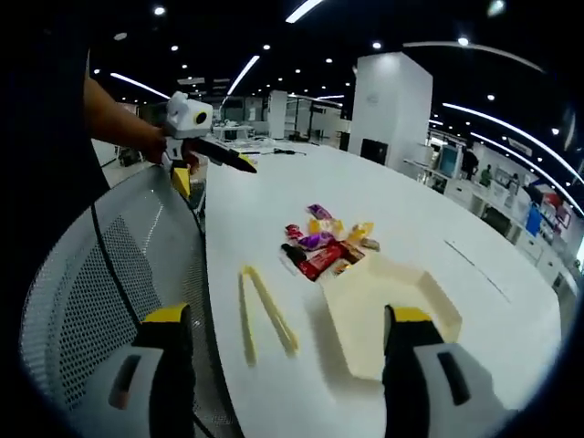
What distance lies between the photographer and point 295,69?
152.54 inches

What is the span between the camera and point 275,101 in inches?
208.15

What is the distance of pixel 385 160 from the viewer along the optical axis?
8.170ft

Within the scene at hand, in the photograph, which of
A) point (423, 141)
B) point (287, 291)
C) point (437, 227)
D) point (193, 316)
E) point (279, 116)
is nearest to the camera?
point (193, 316)

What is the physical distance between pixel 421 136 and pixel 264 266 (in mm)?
3515

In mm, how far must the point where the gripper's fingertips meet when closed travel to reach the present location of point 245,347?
111

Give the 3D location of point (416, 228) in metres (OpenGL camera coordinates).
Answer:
(0.362, -0.015, -0.455)

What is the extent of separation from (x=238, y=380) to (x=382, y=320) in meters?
0.19

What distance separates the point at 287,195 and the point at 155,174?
371mm

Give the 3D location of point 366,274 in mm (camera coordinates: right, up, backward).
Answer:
(121, -79, -274)

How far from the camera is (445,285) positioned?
0.27 m

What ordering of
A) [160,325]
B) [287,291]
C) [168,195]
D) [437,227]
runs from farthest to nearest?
[437,227]
[168,195]
[287,291]
[160,325]

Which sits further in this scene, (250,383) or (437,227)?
(437,227)

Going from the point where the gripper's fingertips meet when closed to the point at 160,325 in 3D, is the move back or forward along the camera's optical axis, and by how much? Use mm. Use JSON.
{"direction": "back", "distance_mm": 57}

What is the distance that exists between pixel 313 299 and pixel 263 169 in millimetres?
662

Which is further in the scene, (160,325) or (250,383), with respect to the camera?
(250,383)

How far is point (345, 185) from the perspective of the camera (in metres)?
0.70

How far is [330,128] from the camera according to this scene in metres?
5.68

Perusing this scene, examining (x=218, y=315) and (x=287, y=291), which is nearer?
(x=218, y=315)

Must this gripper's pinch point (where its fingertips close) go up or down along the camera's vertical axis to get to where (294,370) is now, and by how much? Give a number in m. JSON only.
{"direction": "down", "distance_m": 0.098}

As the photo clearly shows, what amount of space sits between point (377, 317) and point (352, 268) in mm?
79

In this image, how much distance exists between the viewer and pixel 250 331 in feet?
0.64

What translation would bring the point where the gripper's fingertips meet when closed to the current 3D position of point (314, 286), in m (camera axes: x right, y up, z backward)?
(0.026, -0.037, -0.139)

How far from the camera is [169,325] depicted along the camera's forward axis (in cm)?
7.2

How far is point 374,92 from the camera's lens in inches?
92.46

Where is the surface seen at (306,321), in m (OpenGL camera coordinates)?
(0.022, -0.121, -0.214)

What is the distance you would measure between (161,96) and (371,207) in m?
6.84
